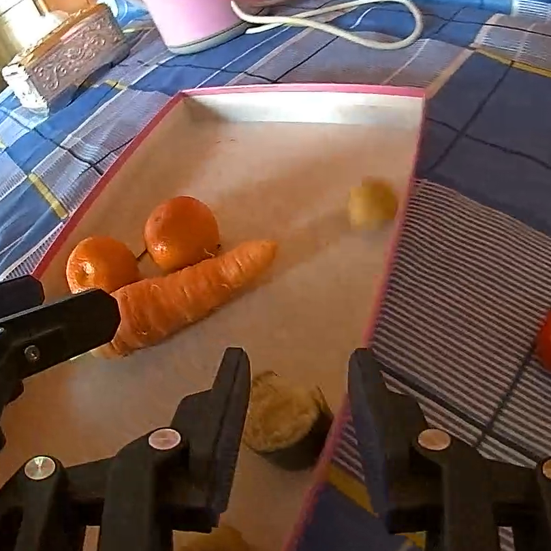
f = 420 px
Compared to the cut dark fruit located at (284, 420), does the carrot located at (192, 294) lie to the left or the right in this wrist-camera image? left
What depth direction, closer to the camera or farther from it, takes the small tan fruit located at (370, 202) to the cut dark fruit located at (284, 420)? closer
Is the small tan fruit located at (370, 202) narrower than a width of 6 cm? yes
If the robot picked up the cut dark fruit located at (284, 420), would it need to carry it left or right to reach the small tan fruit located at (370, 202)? right
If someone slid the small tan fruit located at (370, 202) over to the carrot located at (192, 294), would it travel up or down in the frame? down
